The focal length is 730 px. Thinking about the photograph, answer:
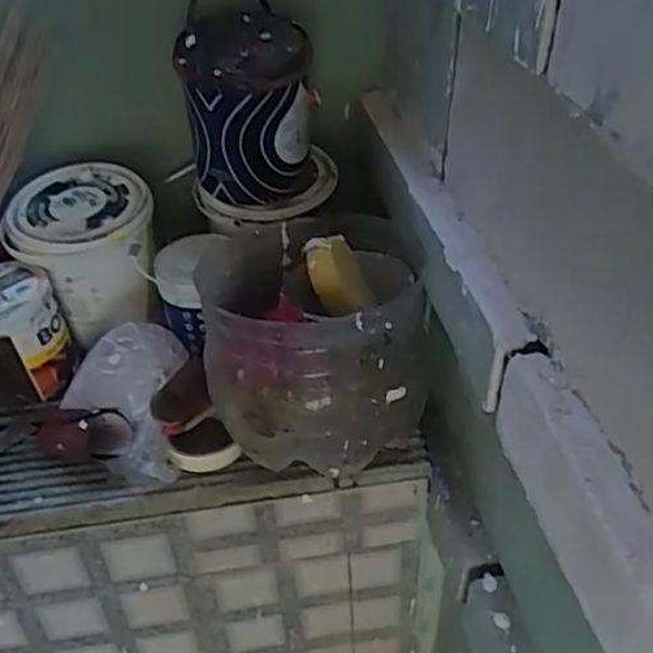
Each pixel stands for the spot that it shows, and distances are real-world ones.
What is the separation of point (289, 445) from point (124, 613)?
0.351 m

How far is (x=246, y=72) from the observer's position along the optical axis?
757mm

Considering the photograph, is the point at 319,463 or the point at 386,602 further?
the point at 386,602

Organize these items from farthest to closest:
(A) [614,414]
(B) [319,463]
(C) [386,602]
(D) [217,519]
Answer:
(C) [386,602] → (D) [217,519] → (B) [319,463] → (A) [614,414]

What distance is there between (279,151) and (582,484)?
0.536 meters

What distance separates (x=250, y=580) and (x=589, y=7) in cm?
73.5

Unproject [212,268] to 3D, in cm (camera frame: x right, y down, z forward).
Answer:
(-13.0, -6.6, 83.1)

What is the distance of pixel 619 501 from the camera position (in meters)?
0.446

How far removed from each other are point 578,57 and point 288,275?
1.598 ft

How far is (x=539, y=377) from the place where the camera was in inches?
21.07

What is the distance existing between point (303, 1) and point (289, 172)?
323 millimetres

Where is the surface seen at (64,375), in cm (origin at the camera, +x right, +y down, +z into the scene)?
(-32.9, 6.1, 90.8)

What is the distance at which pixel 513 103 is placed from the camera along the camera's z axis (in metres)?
0.525

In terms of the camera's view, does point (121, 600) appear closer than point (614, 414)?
No

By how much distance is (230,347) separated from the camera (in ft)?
2.288

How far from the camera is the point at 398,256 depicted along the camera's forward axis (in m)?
0.796

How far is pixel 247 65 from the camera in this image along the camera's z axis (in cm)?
76.4

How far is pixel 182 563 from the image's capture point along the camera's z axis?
0.842 metres

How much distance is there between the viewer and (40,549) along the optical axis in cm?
79.5

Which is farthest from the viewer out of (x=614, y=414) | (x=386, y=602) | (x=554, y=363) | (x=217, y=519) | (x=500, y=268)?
(x=386, y=602)

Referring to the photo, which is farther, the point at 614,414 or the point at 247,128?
the point at 247,128

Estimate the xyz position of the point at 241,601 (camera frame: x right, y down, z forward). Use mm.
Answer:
(-107, 346, 910)

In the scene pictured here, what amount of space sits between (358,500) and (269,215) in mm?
349
